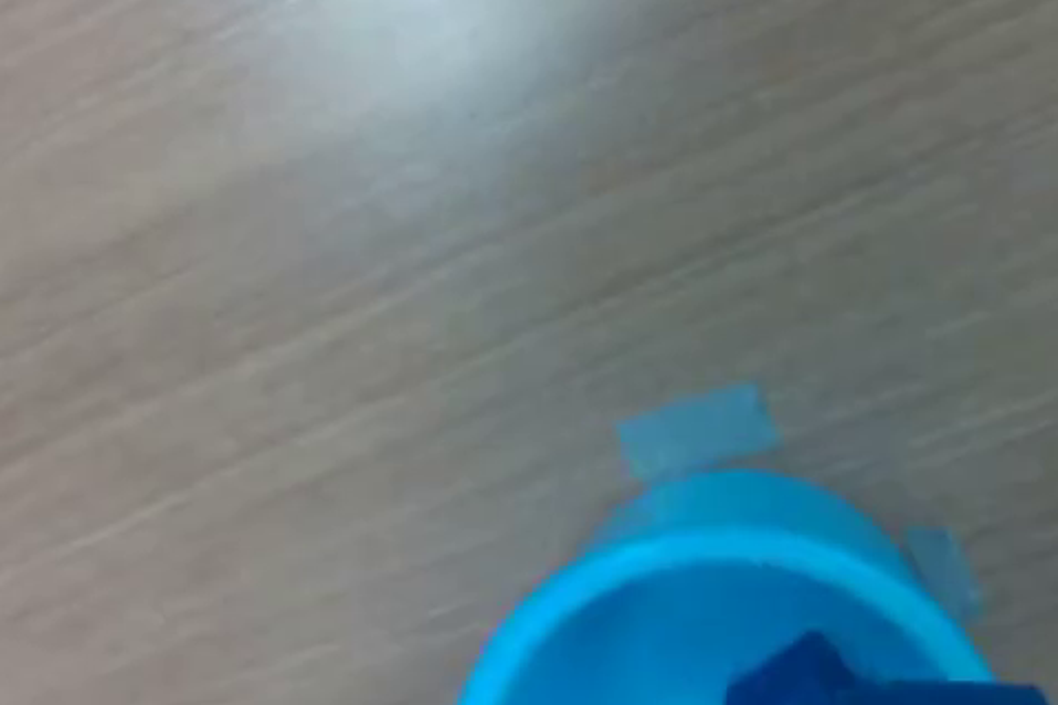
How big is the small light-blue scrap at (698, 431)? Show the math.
Actual size ≈ 3.3 cm
Edges: (623, 454), (767, 412)
Apparent size = sqrt((767 - 623)^2 + (454 - 412)^2) = 150 px
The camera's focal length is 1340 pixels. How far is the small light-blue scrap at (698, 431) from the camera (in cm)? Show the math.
Distance from the camera = focal length * actual size / apparent size = 1340 * 3.3 / 150 = 29.5 cm
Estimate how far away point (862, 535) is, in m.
0.259
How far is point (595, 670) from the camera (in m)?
0.294
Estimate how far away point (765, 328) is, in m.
0.292
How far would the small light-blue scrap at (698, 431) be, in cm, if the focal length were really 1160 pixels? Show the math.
Distance from the camera = focal length * actual size / apparent size = 1160 * 3.3 / 150 = 25.5 cm
